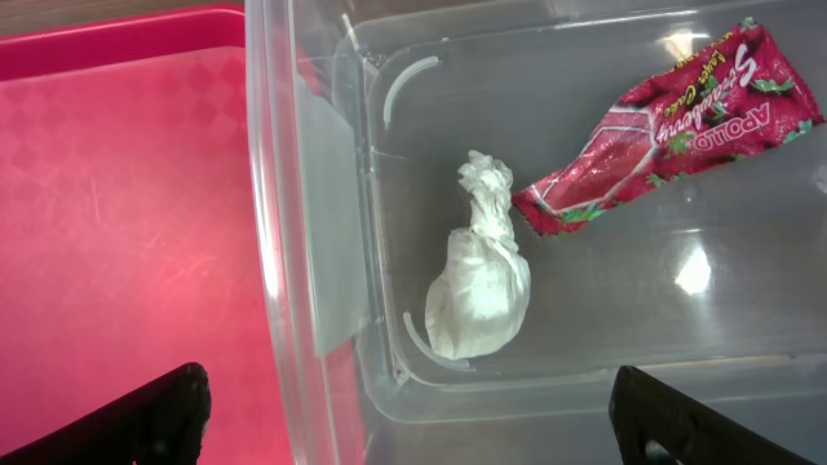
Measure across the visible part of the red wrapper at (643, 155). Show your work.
Real size ≈ 13.2 cm
Edge pixels: (531, 224), (791, 66)
Size in pixels = √((791 − 531)² + (224 − 66)²) = 304 px
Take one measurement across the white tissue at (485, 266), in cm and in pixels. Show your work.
Real size ≈ 8.2 cm
Edge pixels: (462, 358), (510, 169)
Size in pixels = √((510 − 462)² + (358 − 169)²) = 195 px
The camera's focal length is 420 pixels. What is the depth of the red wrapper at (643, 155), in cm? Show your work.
Depth = focal length × real size / size in pixels = 420 × 13.2 / 304 = 18.2 cm
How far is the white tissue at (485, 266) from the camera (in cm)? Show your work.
Depth = focal length × real size / size in pixels = 420 × 8.2 / 195 = 17.7 cm
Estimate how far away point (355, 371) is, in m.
0.196
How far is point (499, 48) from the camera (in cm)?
20.1
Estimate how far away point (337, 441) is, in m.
0.115
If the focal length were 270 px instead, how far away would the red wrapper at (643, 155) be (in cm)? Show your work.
Depth = focal length × real size / size in pixels = 270 × 13.2 / 304 = 11.7 cm
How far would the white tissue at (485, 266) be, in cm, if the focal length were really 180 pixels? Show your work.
Depth = focal length × real size / size in pixels = 180 × 8.2 / 195 = 7.6 cm
